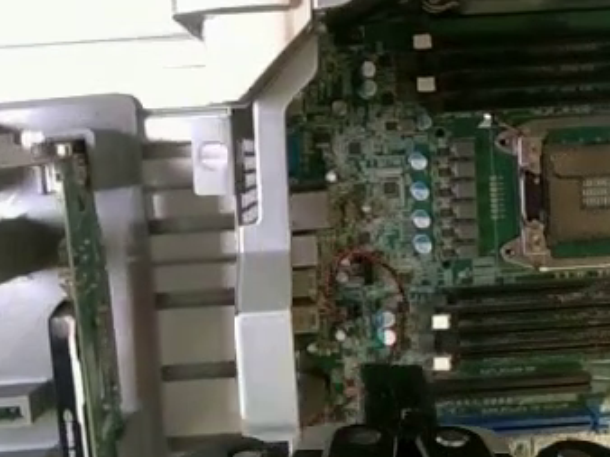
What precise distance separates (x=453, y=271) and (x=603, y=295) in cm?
7.8

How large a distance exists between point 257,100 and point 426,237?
0.162 m

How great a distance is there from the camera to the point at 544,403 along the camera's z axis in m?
0.365

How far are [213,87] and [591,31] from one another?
22.3 centimetres

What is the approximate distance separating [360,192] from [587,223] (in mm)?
117

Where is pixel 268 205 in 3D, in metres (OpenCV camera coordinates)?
(-0.012, -0.008, 0.226)

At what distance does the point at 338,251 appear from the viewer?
0.363m

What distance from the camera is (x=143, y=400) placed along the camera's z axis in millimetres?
389

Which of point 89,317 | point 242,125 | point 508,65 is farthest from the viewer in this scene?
point 508,65

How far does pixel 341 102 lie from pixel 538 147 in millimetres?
102

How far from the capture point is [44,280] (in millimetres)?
376

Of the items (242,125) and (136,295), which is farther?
(136,295)

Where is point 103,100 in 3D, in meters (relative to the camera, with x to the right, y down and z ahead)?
(-0.105, -0.067, 0.372)

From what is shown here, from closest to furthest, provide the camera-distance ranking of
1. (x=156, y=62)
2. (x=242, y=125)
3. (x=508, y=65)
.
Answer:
(x=242, y=125) → (x=508, y=65) → (x=156, y=62)

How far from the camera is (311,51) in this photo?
22.0 cm

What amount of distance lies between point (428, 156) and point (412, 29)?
6.4cm

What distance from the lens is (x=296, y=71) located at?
221 millimetres

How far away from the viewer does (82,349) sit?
307mm

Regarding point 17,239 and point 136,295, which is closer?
point 17,239

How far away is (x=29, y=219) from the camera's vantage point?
1.224 feet

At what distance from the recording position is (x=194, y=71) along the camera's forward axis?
372mm

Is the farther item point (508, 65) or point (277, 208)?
point (508, 65)

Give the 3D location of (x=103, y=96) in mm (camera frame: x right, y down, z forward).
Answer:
(-105, -69, 372)
